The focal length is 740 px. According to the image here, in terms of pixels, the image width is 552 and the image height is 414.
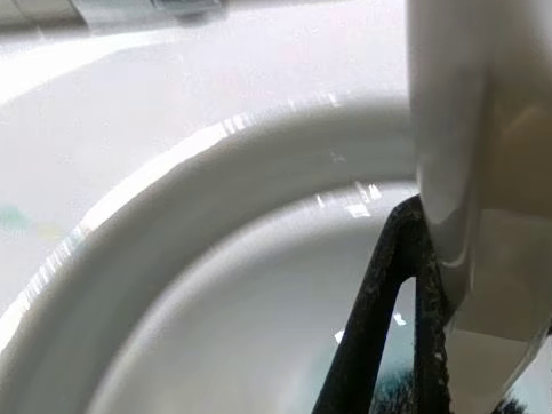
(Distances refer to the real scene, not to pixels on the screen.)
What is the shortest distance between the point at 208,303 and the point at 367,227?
78mm

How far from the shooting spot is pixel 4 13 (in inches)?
12.76

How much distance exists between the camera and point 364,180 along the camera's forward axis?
31.0cm

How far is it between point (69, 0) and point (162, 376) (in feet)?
0.53

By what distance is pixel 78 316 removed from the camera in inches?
11.58

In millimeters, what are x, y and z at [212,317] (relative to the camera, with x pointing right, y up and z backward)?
(-27, -49, -334)

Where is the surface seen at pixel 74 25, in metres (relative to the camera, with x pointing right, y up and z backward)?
(-0.079, 0.073, -0.325)

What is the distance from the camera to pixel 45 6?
0.32m

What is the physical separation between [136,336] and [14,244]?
0.07 m

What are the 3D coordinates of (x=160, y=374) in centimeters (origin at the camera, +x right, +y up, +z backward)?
(-4.9, -7.4, -33.6)

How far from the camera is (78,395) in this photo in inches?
12.15

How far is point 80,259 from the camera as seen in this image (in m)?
0.28

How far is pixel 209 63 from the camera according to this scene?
30.4 cm

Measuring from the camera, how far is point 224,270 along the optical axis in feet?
1.06

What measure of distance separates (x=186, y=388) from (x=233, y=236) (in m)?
0.08

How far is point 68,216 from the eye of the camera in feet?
0.94

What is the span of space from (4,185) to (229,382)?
0.13 m
